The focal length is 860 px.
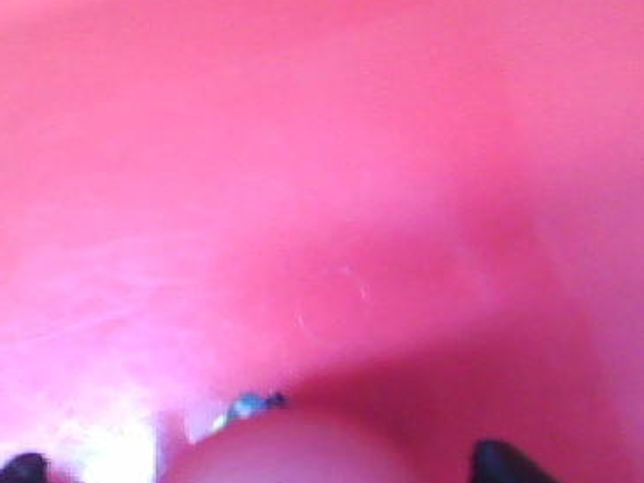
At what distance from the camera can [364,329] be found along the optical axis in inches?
6.83

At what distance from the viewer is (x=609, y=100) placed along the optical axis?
184mm

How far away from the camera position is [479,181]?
0.591 ft

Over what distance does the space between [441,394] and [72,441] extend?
7.4cm

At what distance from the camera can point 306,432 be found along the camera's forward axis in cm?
9.5

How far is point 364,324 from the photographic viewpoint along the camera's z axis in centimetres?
17.4

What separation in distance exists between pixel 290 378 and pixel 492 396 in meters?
0.04

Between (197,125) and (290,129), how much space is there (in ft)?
0.06

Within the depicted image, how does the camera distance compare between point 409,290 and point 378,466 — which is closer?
point 378,466

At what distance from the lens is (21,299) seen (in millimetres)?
172

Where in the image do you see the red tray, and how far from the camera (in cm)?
[227, 160], 17.9 cm

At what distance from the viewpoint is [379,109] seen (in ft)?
0.60

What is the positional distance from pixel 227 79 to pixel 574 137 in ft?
0.24

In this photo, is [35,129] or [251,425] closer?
[251,425]

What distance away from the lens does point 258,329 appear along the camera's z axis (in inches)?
6.80

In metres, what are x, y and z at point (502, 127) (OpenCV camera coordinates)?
(0.037, -0.023, 0.183)

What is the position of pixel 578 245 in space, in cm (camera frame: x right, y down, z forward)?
(5.1, 0.1, 17.8)
